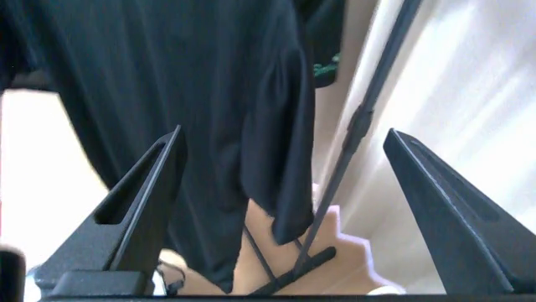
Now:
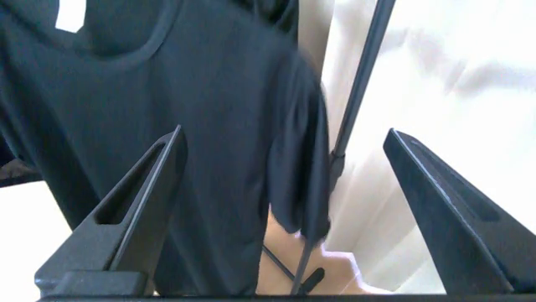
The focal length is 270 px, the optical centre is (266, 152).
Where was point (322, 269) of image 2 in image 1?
[334, 248]
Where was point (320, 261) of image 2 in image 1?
[332, 241]
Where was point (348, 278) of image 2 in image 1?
[359, 264]
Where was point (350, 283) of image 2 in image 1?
[360, 270]
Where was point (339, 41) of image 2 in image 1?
out of view
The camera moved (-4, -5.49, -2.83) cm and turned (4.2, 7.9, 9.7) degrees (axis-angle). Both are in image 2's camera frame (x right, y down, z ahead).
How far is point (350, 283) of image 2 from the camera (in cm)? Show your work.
In image 1: (360, 270)
Lens distortion: small
Corrected for the turn = (360, 270) rotated by (-4.2, -7.9, -9.7) degrees = (342, 274)
Shift in y = 274 - 283 = -9 px, too small to triangulate
Depth: about 109.2 cm
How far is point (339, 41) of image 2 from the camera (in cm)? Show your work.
In image 1: out of view, so can't triangulate
Depth: about 65.2 cm
